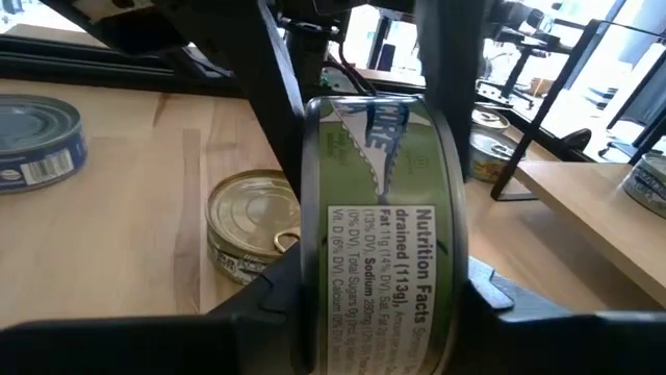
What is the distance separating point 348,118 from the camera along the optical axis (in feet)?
0.273

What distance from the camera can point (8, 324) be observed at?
0.161 metres

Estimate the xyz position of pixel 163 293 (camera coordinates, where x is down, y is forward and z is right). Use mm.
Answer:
(60, 191, -100)

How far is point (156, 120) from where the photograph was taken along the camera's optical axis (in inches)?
13.40

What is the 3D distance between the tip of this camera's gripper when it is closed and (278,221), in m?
0.121

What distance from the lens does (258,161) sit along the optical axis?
32.0cm

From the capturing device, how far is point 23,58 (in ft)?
1.133

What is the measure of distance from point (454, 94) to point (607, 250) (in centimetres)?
25.8

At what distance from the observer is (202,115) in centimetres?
37.0

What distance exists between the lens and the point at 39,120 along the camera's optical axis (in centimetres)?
24.3

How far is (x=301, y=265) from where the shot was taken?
0.237ft

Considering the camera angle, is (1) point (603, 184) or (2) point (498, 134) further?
(2) point (498, 134)

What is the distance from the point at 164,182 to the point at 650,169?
1.444 ft

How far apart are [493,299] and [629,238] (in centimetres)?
29.0

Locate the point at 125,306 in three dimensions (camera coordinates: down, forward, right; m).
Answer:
(0.064, 0.180, -0.115)

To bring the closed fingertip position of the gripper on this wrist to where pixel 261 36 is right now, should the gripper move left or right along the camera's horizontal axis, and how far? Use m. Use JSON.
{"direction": "left", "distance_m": 0.031}

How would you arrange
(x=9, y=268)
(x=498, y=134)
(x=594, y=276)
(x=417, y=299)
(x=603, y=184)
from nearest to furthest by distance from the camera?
(x=417, y=299) < (x=9, y=268) < (x=594, y=276) < (x=603, y=184) < (x=498, y=134)

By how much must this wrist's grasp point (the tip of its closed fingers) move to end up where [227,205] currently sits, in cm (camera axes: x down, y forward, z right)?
(-0.7, 10.9, -8.3)

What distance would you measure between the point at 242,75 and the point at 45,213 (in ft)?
0.706

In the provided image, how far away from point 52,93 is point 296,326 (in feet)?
1.354

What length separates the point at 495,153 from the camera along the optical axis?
38.0 cm

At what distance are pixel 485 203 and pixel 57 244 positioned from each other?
0.355m

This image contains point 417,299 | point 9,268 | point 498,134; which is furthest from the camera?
point 498,134

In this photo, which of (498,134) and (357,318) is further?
(498,134)

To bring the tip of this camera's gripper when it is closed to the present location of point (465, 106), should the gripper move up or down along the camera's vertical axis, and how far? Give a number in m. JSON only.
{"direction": "up", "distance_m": 0.040}

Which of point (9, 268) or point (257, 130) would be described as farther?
point (257, 130)

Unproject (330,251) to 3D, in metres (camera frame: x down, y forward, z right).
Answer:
(0.013, 0.070, -0.002)
